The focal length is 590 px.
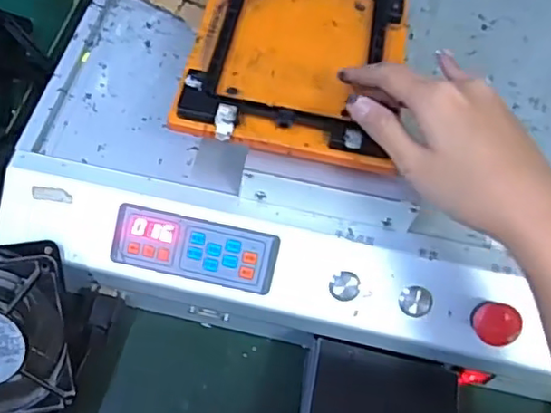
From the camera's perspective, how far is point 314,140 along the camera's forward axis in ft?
1.313

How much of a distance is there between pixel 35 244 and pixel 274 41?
0.761ft

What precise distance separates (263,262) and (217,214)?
0.047 m

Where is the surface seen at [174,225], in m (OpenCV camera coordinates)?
(-0.074, 0.014, 0.413)

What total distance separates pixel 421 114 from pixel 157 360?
0.901ft

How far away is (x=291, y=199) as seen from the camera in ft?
1.388

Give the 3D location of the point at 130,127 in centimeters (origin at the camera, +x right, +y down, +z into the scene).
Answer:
(-11.5, -6.0, 45.0)

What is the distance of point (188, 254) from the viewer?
41.5 cm

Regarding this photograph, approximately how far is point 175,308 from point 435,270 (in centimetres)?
19.9

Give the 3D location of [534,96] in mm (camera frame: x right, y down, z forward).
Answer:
(210, -89, 539)

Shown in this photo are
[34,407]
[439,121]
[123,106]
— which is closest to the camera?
[439,121]

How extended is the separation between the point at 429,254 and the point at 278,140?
0.132 meters

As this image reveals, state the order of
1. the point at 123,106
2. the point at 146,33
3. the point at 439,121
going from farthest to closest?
1. the point at 146,33
2. the point at 123,106
3. the point at 439,121

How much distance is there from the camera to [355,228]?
427 mm

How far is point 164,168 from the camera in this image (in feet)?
1.419

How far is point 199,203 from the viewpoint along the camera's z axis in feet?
1.384

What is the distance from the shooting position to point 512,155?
31.9cm

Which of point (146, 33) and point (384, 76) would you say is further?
point (146, 33)

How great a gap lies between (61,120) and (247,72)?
0.148 meters

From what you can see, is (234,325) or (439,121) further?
(234,325)

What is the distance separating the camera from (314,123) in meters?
0.401

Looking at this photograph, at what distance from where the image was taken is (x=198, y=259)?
415mm

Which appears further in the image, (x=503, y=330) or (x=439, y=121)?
(x=503, y=330)
